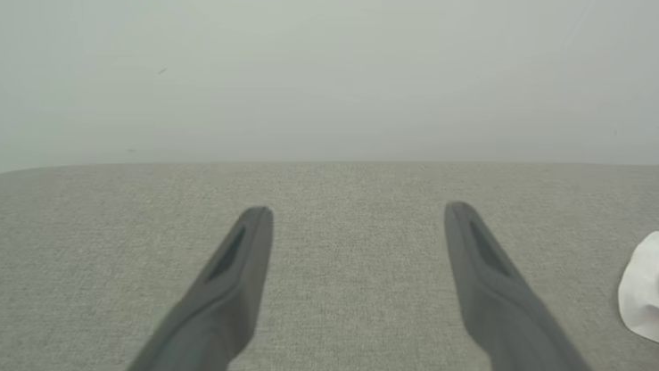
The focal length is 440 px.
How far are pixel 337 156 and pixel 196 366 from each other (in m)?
0.553

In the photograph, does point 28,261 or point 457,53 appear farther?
point 457,53

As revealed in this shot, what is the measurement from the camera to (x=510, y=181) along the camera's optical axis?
398 millimetres

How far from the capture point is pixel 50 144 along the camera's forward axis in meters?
0.624

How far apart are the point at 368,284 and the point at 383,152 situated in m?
0.351

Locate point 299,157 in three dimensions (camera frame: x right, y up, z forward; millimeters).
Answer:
(-42, 39, 618)

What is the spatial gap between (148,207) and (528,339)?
356 millimetres

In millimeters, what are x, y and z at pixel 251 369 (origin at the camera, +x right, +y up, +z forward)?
(-40, -96, 232)

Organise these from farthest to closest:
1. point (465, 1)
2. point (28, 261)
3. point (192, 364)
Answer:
1. point (465, 1)
2. point (28, 261)
3. point (192, 364)

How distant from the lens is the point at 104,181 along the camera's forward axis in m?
0.424

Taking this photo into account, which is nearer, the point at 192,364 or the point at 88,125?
the point at 192,364

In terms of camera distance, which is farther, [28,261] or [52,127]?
[52,127]

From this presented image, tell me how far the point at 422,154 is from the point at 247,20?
285 millimetres

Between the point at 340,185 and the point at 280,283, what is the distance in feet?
0.444

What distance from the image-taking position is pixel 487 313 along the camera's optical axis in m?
0.075

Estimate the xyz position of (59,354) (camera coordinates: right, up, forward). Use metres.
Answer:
(-0.146, -0.092, 0.249)

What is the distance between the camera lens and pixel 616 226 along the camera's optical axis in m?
0.328

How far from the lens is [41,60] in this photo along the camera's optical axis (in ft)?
1.843

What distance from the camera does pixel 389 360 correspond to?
23.2 centimetres

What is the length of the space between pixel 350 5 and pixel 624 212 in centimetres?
36.7

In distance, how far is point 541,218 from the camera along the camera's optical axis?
0.339 m

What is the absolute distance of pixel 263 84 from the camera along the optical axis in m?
0.568

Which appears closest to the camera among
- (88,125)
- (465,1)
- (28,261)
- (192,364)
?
(192,364)
